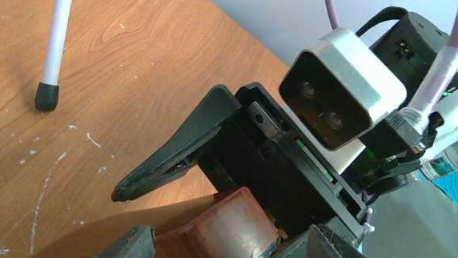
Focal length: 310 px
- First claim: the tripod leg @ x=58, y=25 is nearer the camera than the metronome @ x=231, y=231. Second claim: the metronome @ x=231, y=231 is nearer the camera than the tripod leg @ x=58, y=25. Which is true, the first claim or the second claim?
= the second claim
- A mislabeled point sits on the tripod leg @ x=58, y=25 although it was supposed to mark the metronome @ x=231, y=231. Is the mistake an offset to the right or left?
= left
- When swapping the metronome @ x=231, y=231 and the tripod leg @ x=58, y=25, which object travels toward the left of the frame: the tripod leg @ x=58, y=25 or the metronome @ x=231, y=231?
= the metronome
